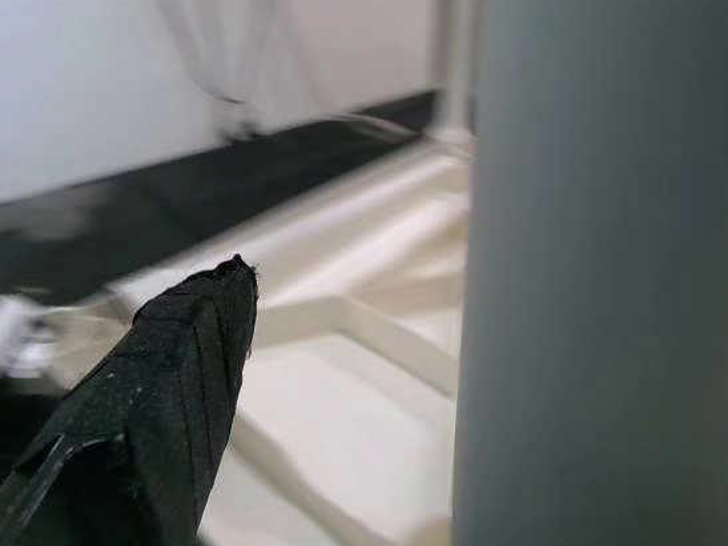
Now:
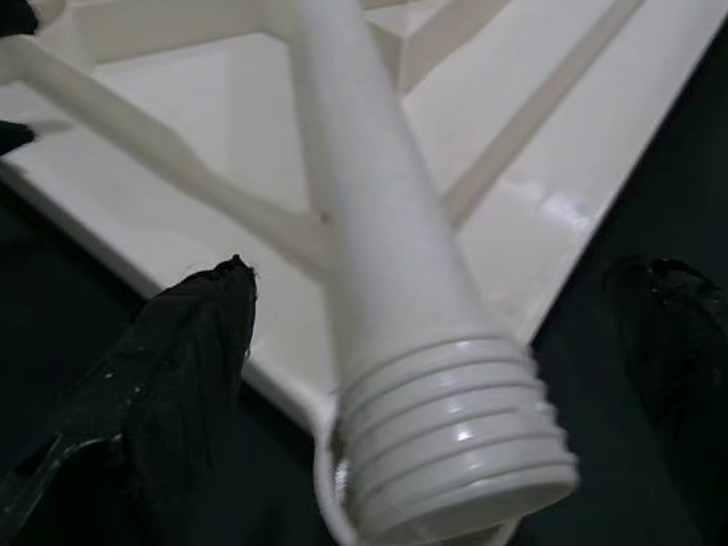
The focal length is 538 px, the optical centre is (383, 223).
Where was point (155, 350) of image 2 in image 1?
on the gripper
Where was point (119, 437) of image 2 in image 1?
on the gripper
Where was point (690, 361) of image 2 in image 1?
on the gripper
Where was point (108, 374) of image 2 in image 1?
on the gripper
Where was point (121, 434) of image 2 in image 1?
on the gripper
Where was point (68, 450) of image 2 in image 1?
on the gripper
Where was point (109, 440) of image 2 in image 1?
on the gripper
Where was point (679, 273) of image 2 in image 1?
on the gripper
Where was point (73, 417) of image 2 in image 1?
on the gripper
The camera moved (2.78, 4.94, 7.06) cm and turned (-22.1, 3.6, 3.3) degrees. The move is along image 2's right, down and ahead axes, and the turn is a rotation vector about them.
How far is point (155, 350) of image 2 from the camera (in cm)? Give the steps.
Same point in image 1: it moves with the camera, so can't triangulate
Estimated depth ≈ 6.8 cm
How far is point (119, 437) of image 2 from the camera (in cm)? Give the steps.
Same point in image 1: it moves with the camera, so can't triangulate
Estimated depth ≈ 5.7 cm
